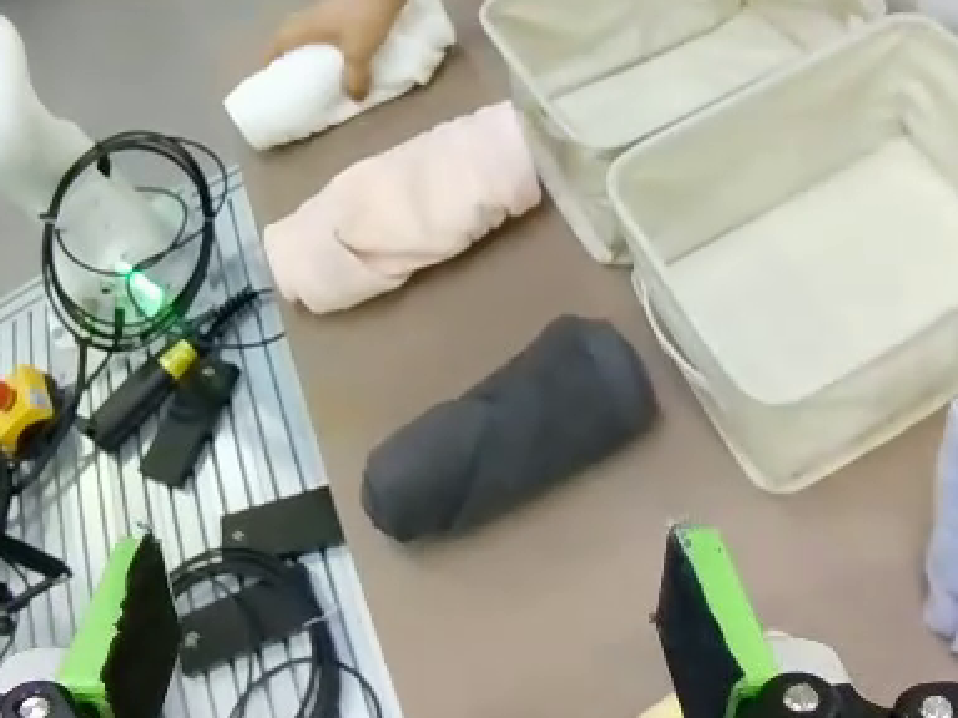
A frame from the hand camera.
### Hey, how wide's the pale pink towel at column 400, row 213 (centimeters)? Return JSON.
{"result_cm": 10.0}

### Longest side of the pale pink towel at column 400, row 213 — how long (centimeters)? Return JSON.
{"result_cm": 23.3}

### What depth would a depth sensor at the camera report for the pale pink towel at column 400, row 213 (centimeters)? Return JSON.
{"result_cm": 73.0}

